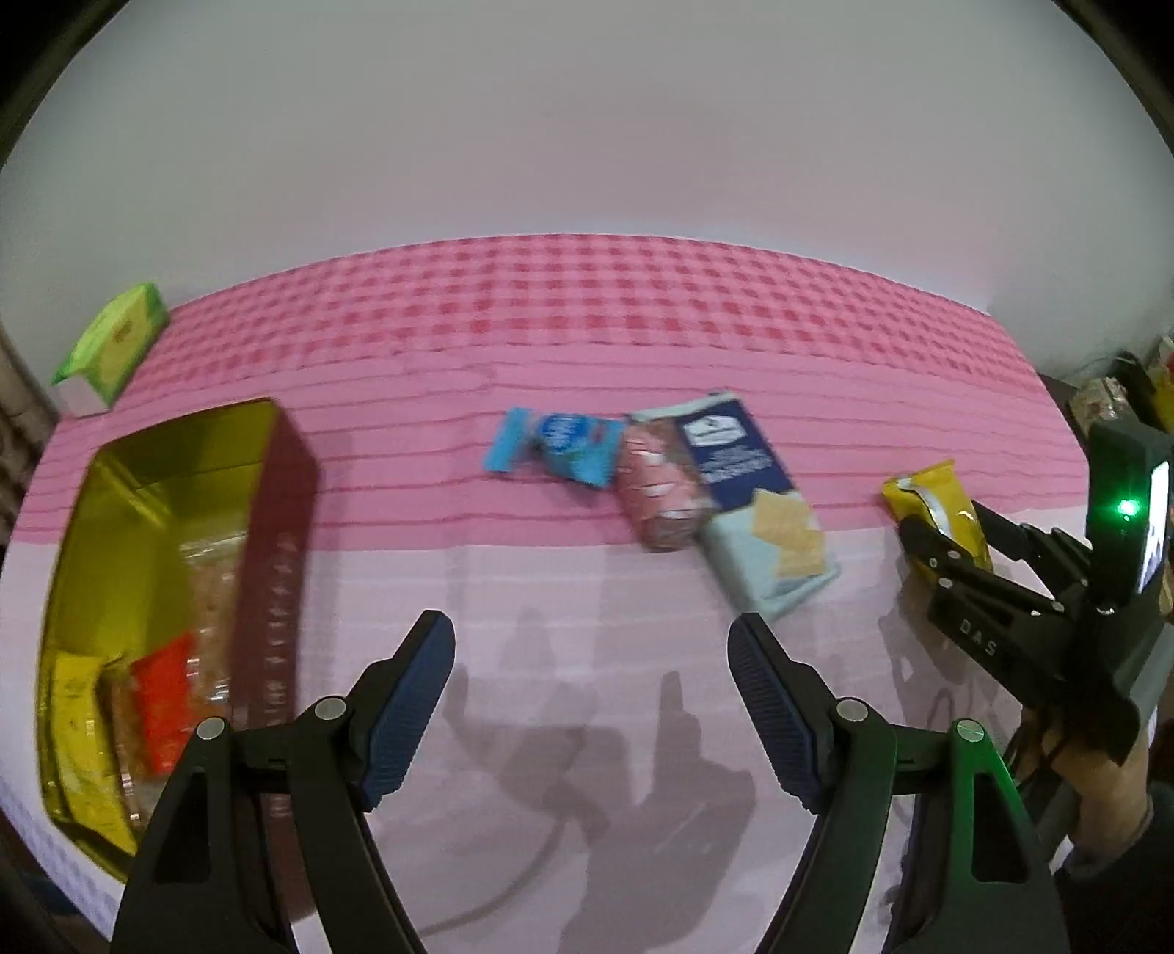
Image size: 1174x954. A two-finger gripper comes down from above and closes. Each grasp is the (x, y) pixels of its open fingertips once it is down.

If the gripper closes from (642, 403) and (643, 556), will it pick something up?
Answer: Yes

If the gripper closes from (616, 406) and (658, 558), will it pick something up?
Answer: Yes

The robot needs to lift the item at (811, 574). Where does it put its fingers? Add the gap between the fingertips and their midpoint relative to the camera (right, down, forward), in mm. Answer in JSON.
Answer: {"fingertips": [[641, 401], [666, 560]], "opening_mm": 90, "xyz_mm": [30, -12, 210]}

